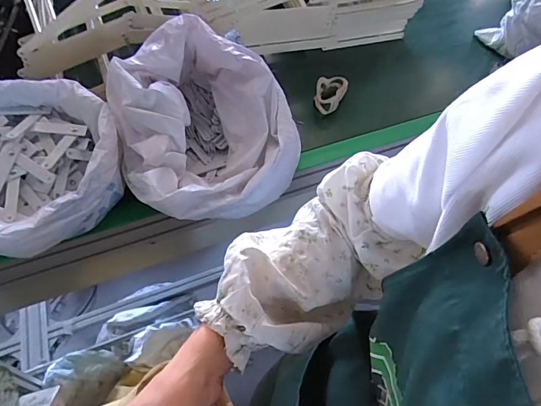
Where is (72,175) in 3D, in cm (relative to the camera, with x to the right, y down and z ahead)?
(-32.8, -4.6, 64.8)

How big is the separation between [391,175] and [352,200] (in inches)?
1.80

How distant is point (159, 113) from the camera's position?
2.125 feet

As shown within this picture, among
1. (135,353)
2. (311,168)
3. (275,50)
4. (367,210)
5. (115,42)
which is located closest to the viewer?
(367,210)

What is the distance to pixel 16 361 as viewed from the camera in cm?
122.7

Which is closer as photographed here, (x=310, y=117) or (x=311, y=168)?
(x=311, y=168)

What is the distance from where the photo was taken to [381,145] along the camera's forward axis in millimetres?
808

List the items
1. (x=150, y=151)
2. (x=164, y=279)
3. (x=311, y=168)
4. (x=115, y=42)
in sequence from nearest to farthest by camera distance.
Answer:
1. (x=150, y=151)
2. (x=311, y=168)
3. (x=115, y=42)
4. (x=164, y=279)

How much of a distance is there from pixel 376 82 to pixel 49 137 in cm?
70.1

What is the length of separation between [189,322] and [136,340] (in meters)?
0.173

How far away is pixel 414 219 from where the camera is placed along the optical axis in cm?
28.3

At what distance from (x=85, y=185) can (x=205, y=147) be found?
255 mm

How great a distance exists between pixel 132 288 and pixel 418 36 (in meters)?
1.246

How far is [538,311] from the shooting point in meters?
0.185

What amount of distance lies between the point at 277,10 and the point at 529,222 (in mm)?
823

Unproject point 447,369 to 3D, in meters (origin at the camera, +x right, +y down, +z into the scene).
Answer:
(0.095, 0.089, 0.209)

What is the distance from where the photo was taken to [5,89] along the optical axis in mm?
644

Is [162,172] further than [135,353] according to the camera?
No

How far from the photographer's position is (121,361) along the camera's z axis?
126.2cm

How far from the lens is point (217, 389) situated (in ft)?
1.066

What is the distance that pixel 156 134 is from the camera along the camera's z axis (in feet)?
2.105

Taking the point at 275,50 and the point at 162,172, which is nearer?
the point at 162,172

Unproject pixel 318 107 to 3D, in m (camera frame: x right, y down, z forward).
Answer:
(0.105, -0.207, 0.846)
